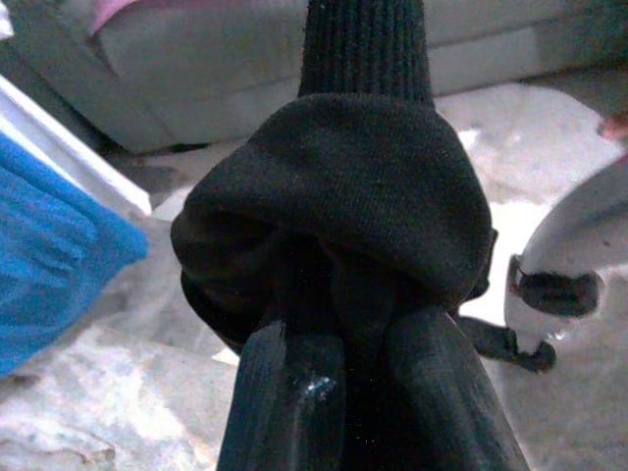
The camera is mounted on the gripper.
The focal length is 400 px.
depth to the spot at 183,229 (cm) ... 8.5
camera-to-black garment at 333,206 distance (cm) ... 6.1
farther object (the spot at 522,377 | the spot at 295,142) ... spot at 522,377
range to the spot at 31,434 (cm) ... 82.6
